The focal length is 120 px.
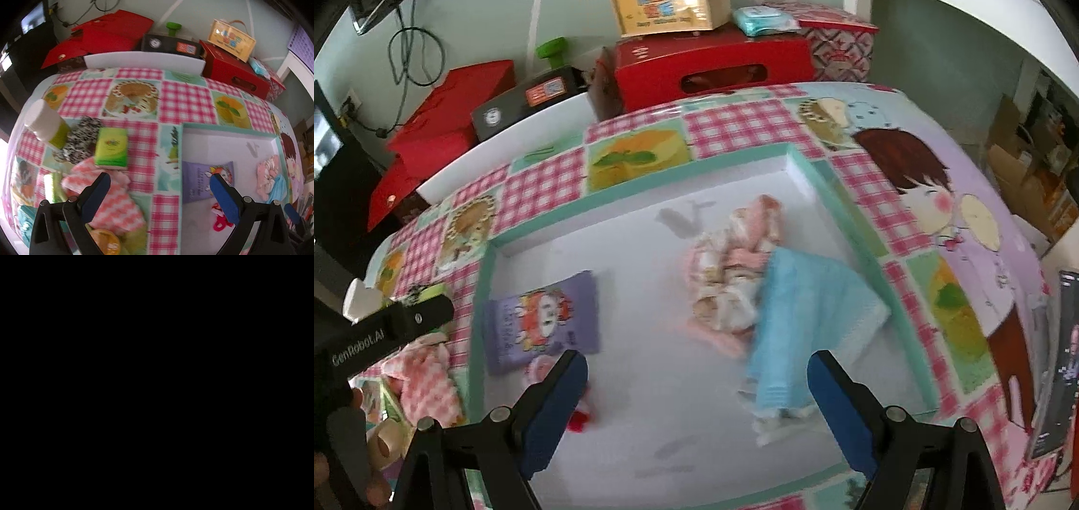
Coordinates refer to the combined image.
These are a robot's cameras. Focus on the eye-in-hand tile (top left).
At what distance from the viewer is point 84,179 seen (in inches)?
5.01

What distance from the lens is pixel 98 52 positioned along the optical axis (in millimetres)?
291

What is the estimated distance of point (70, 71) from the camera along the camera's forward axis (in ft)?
1.375

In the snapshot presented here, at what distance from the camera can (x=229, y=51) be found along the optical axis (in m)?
0.359

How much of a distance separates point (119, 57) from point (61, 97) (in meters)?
0.212

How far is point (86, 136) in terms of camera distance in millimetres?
171

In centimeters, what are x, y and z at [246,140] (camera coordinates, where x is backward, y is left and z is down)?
(-22.1, -19.9, 0.7)

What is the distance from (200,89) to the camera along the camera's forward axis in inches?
10.90

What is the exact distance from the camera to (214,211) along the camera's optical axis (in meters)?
0.150

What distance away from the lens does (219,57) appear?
328mm

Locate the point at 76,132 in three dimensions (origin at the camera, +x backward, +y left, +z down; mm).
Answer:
(-161, 132, -9)

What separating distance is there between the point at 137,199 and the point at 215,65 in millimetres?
451

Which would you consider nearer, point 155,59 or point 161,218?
point 161,218

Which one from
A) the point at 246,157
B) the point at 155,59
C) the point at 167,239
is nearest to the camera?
the point at 167,239

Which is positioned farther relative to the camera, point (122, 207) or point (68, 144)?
point (68, 144)

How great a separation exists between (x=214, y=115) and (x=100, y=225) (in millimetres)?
293

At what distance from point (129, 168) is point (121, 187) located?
3.7cm

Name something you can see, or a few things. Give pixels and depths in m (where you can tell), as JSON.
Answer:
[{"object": "checked tablecloth", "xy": [186, 98], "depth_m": 0.259}, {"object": "white-capped bottle", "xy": [46, 125]}]
